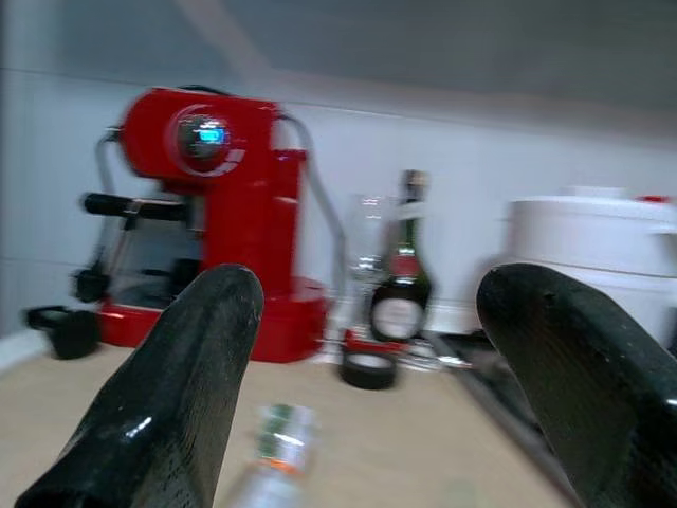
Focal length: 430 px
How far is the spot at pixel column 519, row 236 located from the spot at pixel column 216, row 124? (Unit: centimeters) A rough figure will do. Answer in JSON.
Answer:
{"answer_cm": 37}
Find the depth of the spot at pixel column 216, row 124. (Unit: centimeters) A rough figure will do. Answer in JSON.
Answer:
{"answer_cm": 43}
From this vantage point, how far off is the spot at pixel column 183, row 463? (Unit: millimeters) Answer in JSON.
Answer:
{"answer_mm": 59}
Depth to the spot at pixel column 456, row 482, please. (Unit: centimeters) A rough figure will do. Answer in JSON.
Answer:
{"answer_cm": 28}
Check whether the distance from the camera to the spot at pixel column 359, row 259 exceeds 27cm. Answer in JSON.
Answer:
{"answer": true}
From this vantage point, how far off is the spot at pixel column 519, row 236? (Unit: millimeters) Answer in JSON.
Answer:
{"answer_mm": 513}
